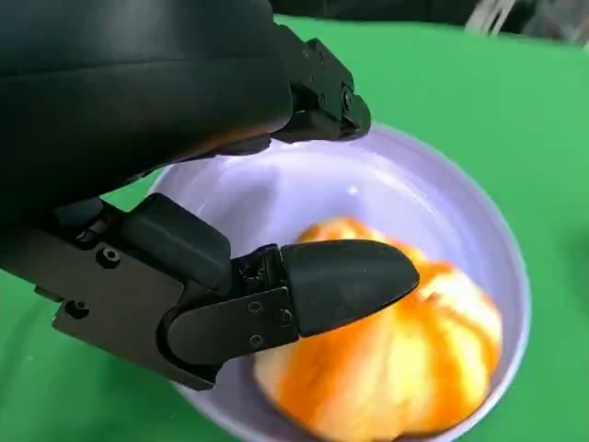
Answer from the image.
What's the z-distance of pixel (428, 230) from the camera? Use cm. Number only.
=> 22.3
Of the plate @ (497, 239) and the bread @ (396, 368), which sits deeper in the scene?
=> plate
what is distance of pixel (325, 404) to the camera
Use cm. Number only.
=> 12.5
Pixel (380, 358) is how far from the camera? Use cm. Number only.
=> 12.8
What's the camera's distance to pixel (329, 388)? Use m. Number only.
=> 0.126
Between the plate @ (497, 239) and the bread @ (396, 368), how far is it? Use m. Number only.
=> 0.112
